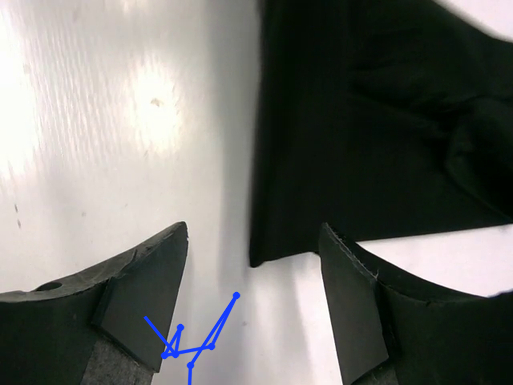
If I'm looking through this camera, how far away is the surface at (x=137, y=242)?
17.1 centimetres

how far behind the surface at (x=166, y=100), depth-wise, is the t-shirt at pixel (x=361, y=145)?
6.2 centimetres

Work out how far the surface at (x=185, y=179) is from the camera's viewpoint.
18.4 centimetres

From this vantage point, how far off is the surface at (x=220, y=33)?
19.5 centimetres

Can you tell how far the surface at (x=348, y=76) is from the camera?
23.3 centimetres

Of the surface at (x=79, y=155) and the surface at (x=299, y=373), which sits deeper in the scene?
the surface at (x=299, y=373)

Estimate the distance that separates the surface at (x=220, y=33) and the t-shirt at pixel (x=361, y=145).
12.8 centimetres

